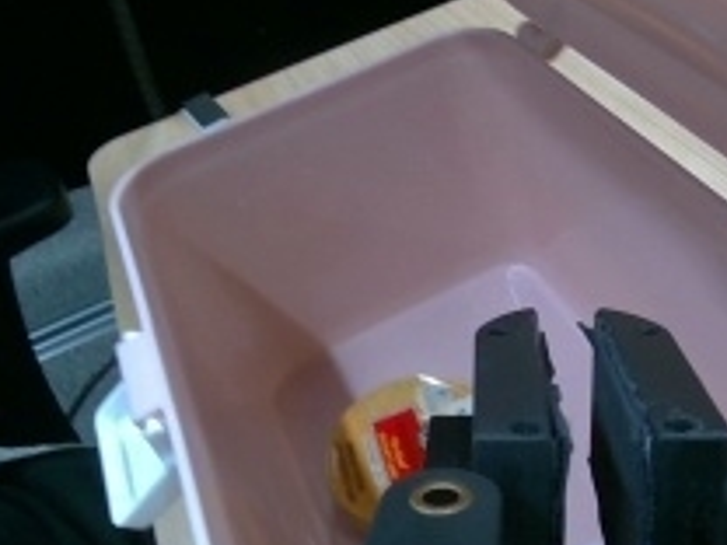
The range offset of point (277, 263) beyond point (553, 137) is 2 in.
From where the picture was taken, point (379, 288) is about 14 in away.
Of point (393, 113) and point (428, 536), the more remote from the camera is point (393, 113).
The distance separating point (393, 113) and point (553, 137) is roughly 3 in.
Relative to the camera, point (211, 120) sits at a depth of 21 in.
